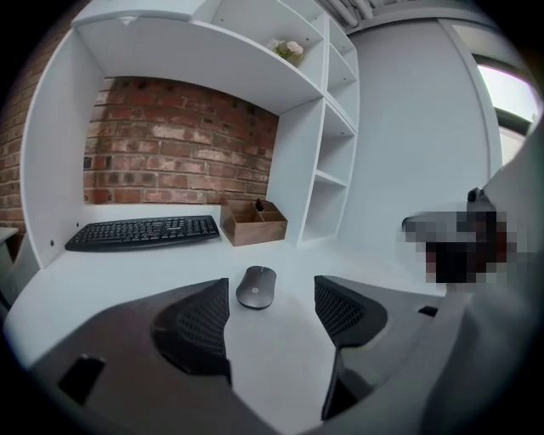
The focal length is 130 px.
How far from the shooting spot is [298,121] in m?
0.399

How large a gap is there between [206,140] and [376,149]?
740 millimetres

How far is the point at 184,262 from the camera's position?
0.241 m

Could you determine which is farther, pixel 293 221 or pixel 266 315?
pixel 293 221

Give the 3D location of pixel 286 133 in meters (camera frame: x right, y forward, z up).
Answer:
(0.052, 0.450, 0.319)

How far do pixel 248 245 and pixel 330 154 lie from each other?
57.9 cm

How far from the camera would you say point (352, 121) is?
0.429 m

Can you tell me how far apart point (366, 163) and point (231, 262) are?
694 mm

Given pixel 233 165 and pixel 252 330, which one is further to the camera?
pixel 233 165

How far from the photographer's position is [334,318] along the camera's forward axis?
6.1 centimetres

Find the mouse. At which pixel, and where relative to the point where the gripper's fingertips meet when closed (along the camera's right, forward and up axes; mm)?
(257,286), offset (-35, 85, -64)

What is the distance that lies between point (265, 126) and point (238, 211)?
16.91 inches

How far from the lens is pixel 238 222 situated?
451mm

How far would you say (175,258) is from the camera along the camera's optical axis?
0.241 meters

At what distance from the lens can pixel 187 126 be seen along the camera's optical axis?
364 mm

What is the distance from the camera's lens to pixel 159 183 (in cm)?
36.9

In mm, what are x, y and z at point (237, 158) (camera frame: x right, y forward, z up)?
(-154, 516, 247)
